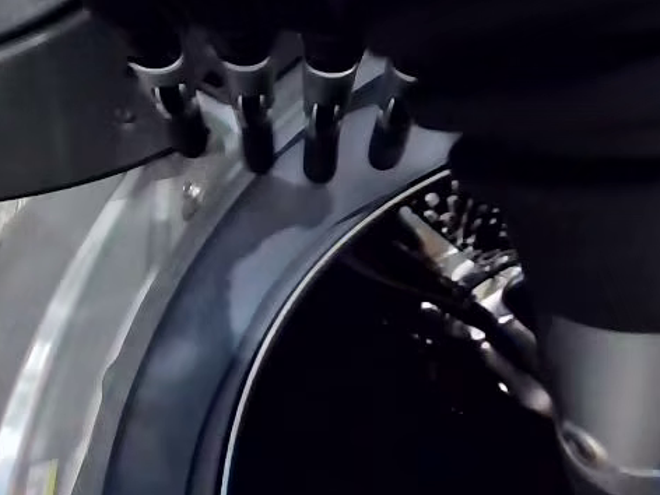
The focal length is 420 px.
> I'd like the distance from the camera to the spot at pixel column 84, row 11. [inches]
Somewhere near 6.0 in.
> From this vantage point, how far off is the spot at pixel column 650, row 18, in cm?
About 4.4 cm from the camera.
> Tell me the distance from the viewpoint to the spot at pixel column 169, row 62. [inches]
It's 4.1 in away.
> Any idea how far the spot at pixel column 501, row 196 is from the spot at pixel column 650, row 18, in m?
About 0.029 m.
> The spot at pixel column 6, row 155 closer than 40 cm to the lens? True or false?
True
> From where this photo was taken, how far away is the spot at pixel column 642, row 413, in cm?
It's roughly 7.6 cm from the lens.
